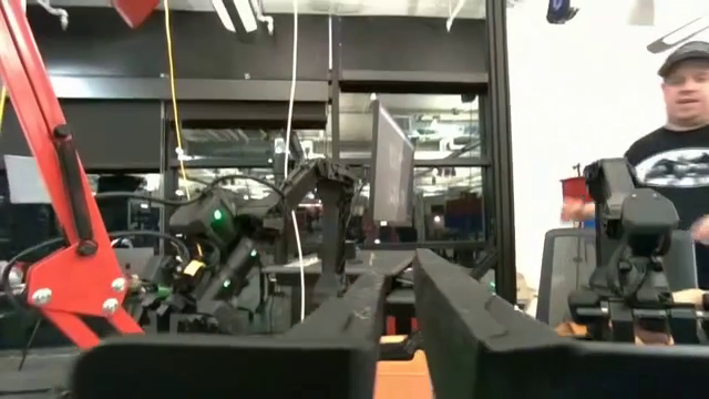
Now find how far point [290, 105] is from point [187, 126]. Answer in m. In the real scene, point [187, 126] and point [290, 105] are separated by 0.97 m, point to point.
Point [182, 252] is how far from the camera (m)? The distance between the lens and point [182, 252] is 0.43 m.
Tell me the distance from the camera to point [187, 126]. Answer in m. Measured from the camera, point [187, 126] is 3.18 m away.
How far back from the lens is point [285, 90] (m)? The photo places point [285, 90] at a depth of 3.14 m.
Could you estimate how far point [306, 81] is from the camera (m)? The camera sees point [306, 81] at a depth of 3.16 m.
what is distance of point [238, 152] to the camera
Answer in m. The photo places point [238, 152] at a depth of 3.33 m.
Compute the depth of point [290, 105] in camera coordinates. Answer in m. Point [290, 105] sits 3.04 m from the camera.
